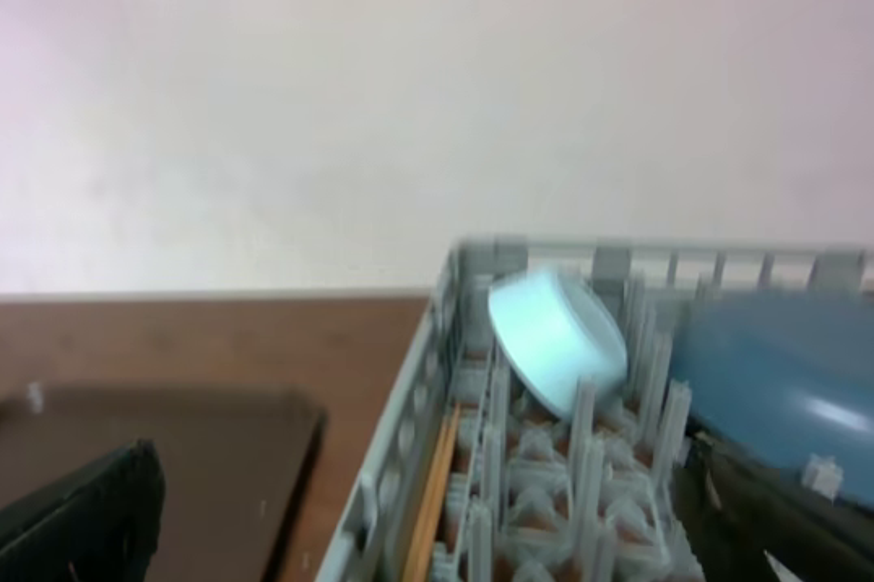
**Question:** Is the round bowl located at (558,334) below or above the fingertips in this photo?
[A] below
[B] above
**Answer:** [B] above

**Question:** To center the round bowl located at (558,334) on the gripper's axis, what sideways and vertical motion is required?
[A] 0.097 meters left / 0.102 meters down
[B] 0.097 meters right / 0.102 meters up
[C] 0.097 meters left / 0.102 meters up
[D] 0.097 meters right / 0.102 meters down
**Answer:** [D] 0.097 meters right / 0.102 meters down

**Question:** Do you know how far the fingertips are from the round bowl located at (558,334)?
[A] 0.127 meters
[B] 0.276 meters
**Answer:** [B] 0.276 meters

